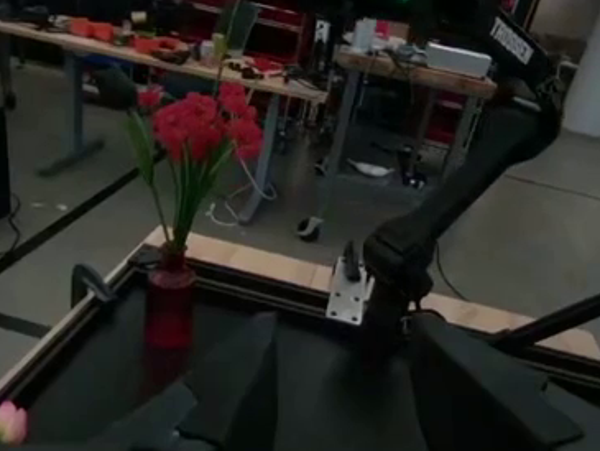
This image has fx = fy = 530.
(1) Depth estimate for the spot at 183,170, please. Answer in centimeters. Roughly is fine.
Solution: Roughly 57 centimeters from the viewpoint.
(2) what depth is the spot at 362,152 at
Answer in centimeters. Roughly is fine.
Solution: 338 centimeters or so.
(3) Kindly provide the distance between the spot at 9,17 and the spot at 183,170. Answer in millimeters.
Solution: It's about 3072 millimeters.
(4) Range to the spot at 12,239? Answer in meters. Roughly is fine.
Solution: Looks like 2.39 meters.
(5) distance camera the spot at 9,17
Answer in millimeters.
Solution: I'd estimate 3009 millimeters.
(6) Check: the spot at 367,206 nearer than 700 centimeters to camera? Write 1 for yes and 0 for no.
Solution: 1
